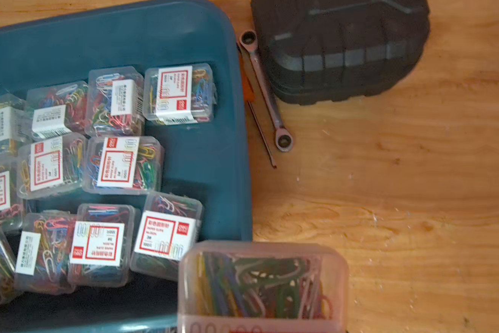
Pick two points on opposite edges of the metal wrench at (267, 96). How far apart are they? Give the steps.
Real size ≈ 13.9 cm
Opposite edges: (244, 31), (287, 151)
Size in the image = √((287 - 244)² + (151 - 31)²) = 127 px
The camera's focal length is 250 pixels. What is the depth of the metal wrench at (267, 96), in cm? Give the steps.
Depth = focal length × real size / size in the image = 250 × 13.9 / 127 = 27.4 cm
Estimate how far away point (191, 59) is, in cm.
27.0
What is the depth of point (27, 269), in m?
0.23
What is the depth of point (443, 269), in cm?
22.8
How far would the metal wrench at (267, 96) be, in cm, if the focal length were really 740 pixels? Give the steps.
Depth = focal length × real size / size in the image = 740 × 13.9 / 127 = 81.0 cm
